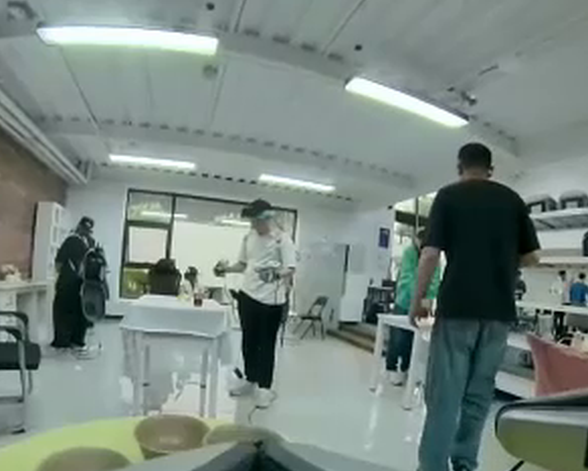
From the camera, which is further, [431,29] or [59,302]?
[59,302]

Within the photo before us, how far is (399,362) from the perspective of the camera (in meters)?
3.188

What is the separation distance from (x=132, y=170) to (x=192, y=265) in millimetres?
2111

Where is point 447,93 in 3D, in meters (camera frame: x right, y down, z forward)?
(1.510, -1.412, 2.854)

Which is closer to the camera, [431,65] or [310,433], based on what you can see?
[310,433]

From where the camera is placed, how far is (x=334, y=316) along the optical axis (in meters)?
6.021

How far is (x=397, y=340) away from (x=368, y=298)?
296.1 cm

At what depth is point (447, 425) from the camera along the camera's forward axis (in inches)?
47.65

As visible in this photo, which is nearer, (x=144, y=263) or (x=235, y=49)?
(x=235, y=49)

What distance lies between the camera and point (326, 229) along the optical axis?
620.6cm

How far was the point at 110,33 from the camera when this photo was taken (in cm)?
167.7

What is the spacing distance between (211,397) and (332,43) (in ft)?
9.405

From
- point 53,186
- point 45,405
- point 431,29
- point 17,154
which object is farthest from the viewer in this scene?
point 53,186

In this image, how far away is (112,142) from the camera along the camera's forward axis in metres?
4.236

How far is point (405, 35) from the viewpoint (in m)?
2.207

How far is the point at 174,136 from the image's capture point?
398.7 centimetres

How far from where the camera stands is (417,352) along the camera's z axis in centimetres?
250.3

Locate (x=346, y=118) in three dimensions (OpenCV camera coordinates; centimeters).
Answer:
(63.0, -139.2, 362.3)

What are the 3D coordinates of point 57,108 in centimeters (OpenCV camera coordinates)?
(-285.1, -171.7, 310.5)

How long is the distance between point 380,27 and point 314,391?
10.383 ft

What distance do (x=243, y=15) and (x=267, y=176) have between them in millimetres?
2914

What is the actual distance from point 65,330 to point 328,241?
4.718 m

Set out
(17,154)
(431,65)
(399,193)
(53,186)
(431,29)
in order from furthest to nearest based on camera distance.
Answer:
(399,193) > (53,186) > (17,154) > (431,65) > (431,29)
